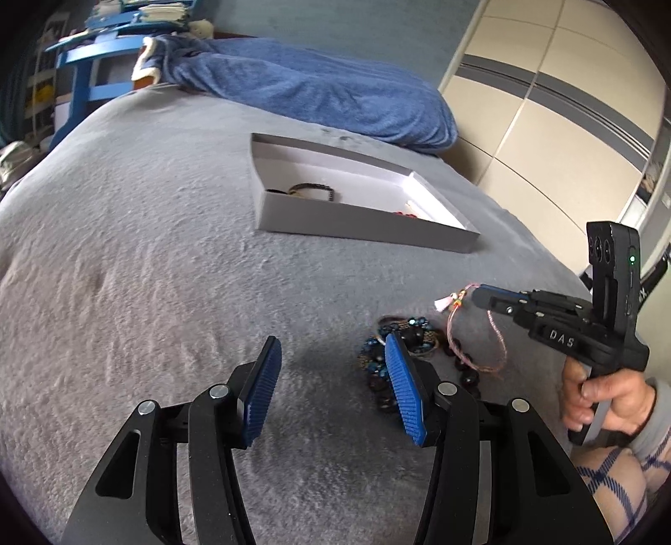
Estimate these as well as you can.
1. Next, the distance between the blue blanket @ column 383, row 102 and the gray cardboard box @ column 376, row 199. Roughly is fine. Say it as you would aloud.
Eighty-five centimetres.
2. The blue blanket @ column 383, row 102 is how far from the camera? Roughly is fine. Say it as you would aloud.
Ninety centimetres.
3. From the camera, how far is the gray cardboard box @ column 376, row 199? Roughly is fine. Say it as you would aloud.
Thirty-five centimetres.
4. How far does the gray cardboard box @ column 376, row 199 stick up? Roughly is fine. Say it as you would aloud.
Four centimetres.
